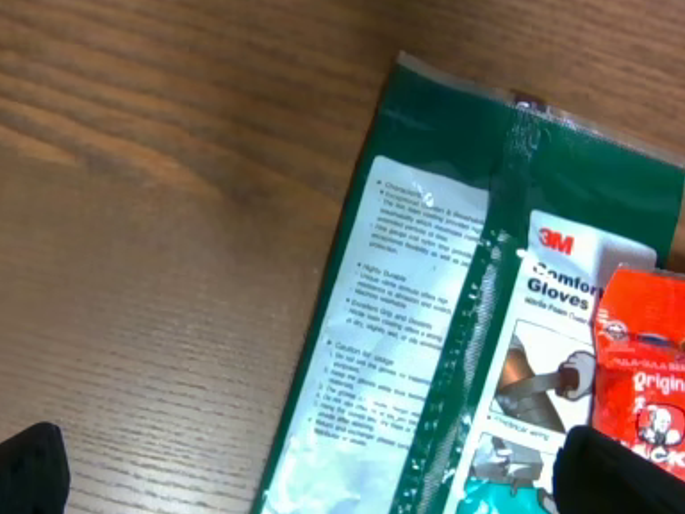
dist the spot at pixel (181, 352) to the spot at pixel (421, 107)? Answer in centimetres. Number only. 14.6
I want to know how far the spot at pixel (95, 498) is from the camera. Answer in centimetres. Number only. 23.4
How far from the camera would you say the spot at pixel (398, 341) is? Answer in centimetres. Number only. 23.8
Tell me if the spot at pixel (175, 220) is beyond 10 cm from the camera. Yes.
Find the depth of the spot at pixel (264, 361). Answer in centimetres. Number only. 24.4
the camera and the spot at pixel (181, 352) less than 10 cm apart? No.
